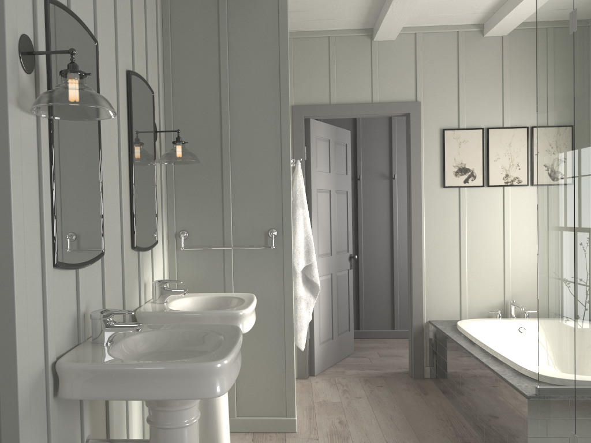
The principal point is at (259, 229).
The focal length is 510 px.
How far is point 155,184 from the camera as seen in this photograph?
2.78 meters

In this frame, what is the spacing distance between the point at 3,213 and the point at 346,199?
3.69 meters

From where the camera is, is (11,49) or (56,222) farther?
(56,222)

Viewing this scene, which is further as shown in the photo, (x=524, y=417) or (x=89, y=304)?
(x=524, y=417)

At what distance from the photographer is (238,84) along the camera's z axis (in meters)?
3.08

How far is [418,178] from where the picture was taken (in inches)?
158

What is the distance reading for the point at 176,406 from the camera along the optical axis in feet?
5.57

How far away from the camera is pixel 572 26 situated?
6.69 ft

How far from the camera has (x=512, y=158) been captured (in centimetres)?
398

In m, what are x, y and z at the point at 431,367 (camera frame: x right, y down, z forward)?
(1.35, 1.09, 4.00)

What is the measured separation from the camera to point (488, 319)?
3884 mm

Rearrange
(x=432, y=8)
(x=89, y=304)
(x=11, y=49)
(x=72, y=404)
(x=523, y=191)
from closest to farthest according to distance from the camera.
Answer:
(x=11, y=49) → (x=72, y=404) → (x=89, y=304) → (x=432, y=8) → (x=523, y=191)

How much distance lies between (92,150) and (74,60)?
492 millimetres

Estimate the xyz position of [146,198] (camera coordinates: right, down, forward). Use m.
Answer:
(-0.58, -0.16, 2.60)

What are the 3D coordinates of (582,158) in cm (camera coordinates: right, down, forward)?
(126, -28, 199)

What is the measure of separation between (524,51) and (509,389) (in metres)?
2.71

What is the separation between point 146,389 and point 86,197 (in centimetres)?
73

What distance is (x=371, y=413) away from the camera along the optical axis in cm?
339

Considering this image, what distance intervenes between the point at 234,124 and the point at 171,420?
188cm

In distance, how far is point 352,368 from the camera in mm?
4373

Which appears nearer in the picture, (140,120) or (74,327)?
(74,327)

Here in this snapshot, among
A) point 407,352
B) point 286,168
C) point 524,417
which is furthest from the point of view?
point 407,352

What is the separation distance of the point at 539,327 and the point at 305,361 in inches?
81.5
